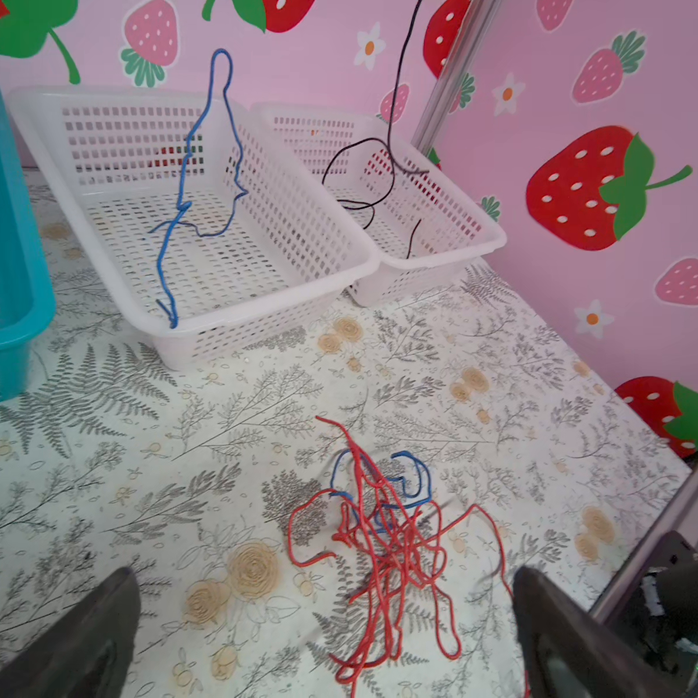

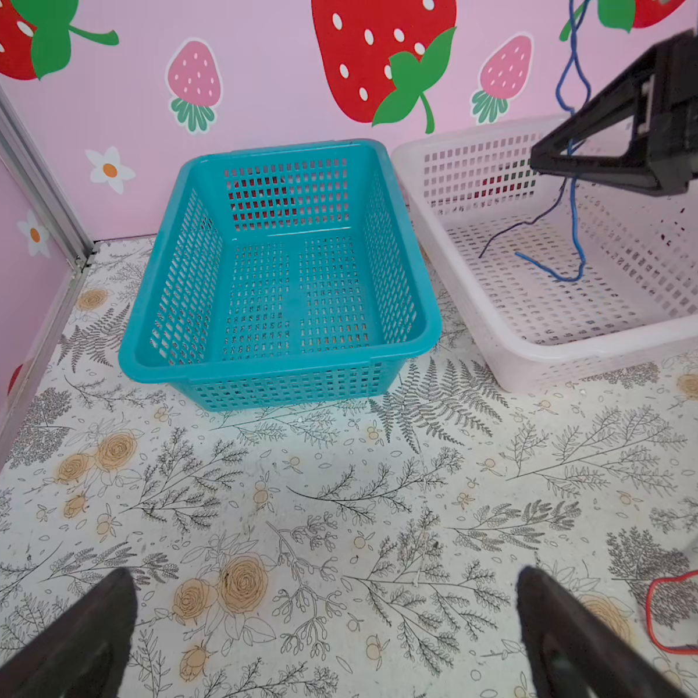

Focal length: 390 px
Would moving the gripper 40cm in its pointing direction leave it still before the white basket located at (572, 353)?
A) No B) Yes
A) No
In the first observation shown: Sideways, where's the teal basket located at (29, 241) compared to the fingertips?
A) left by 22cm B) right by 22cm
A) left by 22cm
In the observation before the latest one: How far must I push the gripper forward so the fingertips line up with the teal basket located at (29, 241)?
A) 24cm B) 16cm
A) 24cm
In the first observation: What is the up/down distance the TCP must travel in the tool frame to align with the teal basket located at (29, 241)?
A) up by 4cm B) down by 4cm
A) up by 4cm
